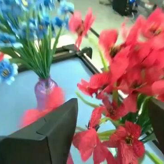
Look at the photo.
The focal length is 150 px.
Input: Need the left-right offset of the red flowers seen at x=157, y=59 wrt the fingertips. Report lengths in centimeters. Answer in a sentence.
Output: Measured sideways from the fingers, the position of the red flowers seen at x=157, y=59 is 3.1 centimeters right.
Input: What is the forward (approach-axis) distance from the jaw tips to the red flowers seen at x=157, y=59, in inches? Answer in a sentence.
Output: Along the tool axis, the red flowers seen at x=157, y=59 sits beyond the tool tip by 0.7 inches.
